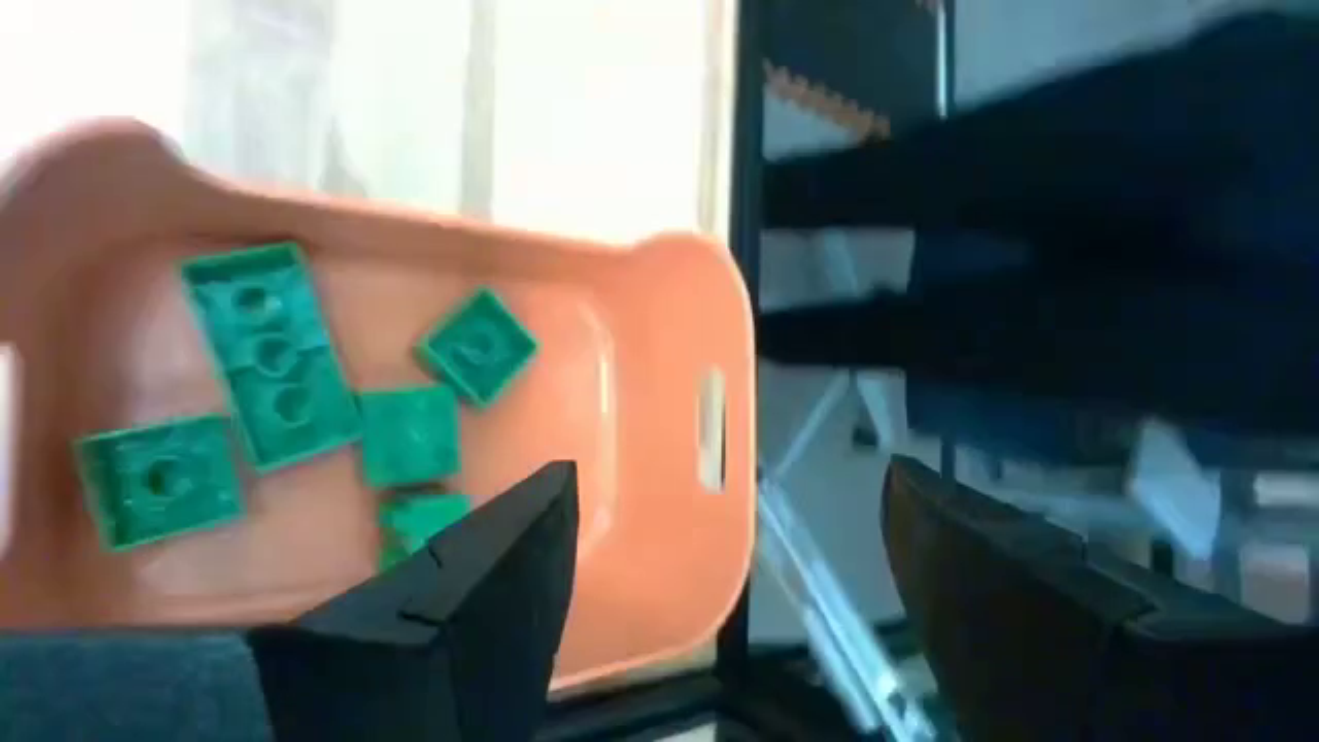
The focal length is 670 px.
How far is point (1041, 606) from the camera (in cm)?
6.7
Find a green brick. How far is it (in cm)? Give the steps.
Pixel: (479, 349)
Endpoints: (447, 382), (514, 315)
Size in the image = √((514 - 447)² + (382 - 315)²) = 95 px
Actual size ≈ 3.4 cm
Distance = focal length · actual size / size in the image = 670 · 3.4 / 95 = 24.0 cm
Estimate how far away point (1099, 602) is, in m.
0.061
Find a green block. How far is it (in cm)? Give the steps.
Pixel: (250, 287)
Endpoints: (237, 252), (312, 453)
Size in the image = √((312 - 237)² + (453 - 252)²) = 215 px
Actual size ≈ 6.4 cm
Distance = focal length · actual size / size in the image = 670 · 6.4 / 215 = 19.9 cm
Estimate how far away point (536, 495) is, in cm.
9.0
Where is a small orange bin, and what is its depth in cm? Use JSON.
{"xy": [639, 378], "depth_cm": 28.1}
